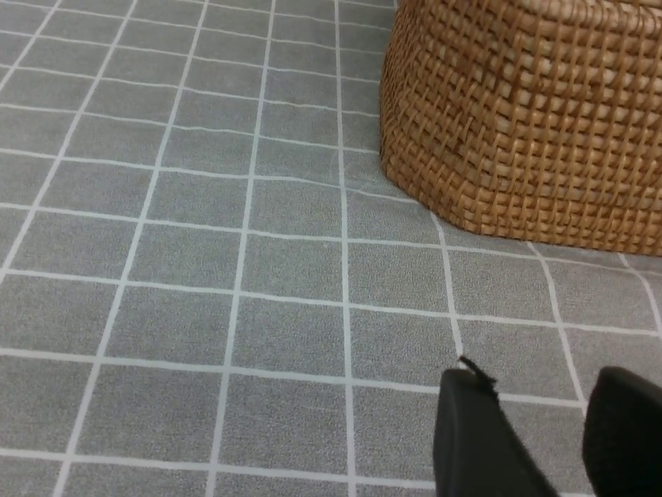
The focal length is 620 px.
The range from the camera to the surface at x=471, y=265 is 30 cm.
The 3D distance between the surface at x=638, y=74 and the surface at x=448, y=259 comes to 11 cm.
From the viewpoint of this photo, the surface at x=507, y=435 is 9 cm away.
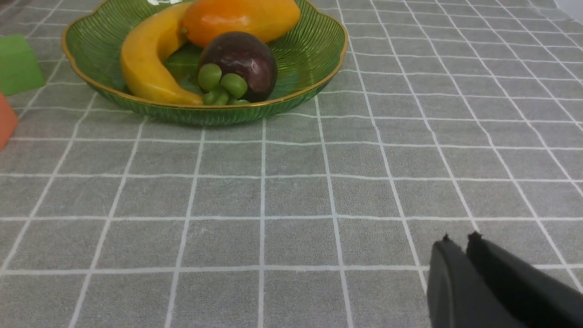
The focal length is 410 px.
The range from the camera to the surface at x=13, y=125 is 31 cm.
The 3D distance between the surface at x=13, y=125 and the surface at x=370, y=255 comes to 28 cm.
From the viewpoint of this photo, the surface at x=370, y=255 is 26 cm away.
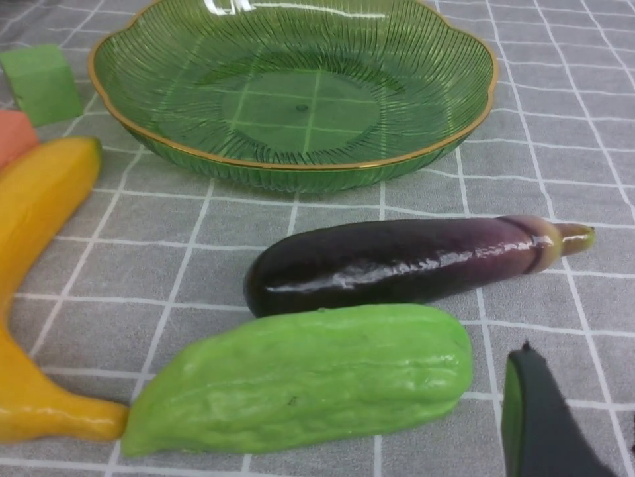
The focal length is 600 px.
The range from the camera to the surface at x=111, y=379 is 25 cm.
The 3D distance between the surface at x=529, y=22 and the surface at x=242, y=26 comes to 26 cm.
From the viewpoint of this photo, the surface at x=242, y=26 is 46 cm away.
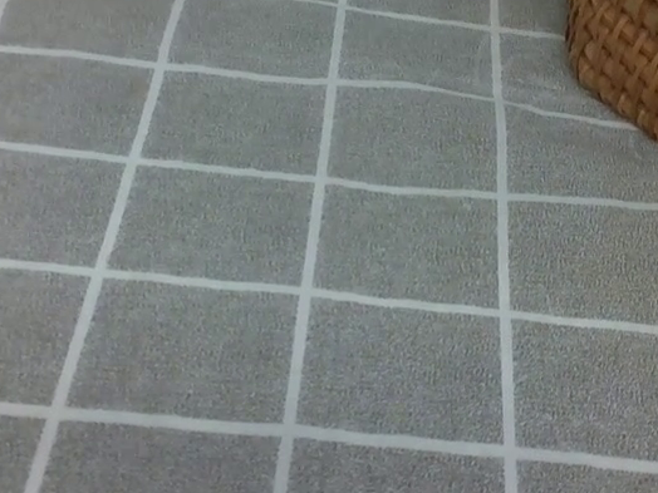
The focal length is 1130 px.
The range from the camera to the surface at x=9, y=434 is 23 cm.
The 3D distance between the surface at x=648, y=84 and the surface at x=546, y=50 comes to 4 cm.
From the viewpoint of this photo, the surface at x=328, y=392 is 24 cm away.
